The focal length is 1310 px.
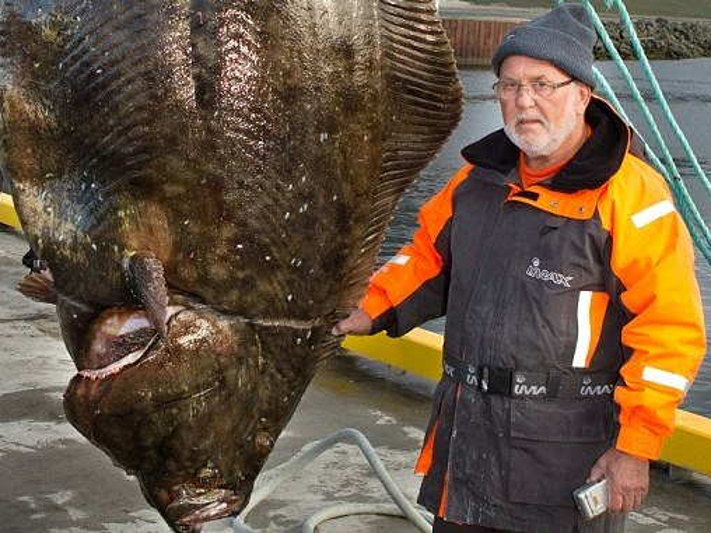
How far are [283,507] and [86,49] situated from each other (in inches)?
117

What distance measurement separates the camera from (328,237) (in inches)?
98.5

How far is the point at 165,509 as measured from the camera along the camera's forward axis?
8.27ft

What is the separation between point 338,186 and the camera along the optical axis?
8.11 feet

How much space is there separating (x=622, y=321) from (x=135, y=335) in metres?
1.28

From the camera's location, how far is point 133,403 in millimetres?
2398

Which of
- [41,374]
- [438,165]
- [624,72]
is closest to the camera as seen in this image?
[624,72]

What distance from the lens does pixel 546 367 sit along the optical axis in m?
3.13

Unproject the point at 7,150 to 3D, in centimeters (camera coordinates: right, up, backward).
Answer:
(-65, 22, -243)

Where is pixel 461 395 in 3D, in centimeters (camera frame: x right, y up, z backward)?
(26, -32, -328)

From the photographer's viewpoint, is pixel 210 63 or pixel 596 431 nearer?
pixel 210 63

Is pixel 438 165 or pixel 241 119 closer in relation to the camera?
pixel 241 119

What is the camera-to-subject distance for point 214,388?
243 centimetres

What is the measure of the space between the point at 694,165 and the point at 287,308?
2707 mm

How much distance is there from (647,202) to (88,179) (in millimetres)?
1334

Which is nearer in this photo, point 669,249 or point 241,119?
point 241,119

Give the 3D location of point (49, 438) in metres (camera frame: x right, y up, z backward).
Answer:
(-1.31, -0.74, -5.57)

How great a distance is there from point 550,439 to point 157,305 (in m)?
1.24

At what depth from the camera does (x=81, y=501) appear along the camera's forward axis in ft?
16.1

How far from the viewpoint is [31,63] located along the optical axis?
235cm

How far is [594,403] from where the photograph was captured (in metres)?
3.16

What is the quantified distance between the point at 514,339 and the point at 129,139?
3.94 feet

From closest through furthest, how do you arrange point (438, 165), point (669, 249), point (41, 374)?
point (669, 249), point (41, 374), point (438, 165)
